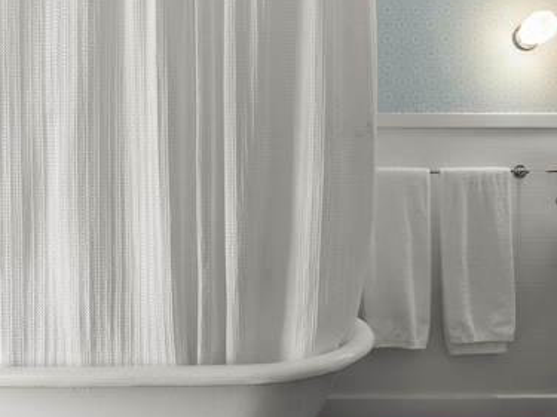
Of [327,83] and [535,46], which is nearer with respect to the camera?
[327,83]

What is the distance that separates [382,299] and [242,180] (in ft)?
3.92

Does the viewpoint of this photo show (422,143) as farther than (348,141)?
Yes

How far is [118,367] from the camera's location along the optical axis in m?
1.12

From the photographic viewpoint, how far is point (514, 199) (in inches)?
86.9

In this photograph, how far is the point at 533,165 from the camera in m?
2.20

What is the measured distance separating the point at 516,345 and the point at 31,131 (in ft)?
6.17

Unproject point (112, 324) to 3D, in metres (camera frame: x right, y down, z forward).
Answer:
(-0.32, 0.22, 1.13)

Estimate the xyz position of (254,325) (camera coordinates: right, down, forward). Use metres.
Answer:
(-0.05, 0.23, 1.13)

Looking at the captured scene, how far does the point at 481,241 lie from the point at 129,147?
57.6 inches

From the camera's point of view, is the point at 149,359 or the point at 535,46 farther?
the point at 535,46

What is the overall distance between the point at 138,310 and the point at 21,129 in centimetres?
41

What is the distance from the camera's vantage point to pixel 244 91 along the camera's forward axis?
3.66 ft

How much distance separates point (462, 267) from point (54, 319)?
1488 millimetres

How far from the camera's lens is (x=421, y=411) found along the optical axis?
2199mm

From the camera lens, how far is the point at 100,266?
1132 mm

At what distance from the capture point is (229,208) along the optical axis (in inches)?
43.5

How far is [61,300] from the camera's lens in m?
1.15

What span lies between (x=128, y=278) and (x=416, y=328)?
4.33ft

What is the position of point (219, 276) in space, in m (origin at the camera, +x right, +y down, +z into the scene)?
(-0.11, 0.13, 1.12)

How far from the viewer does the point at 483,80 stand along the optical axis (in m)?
2.23
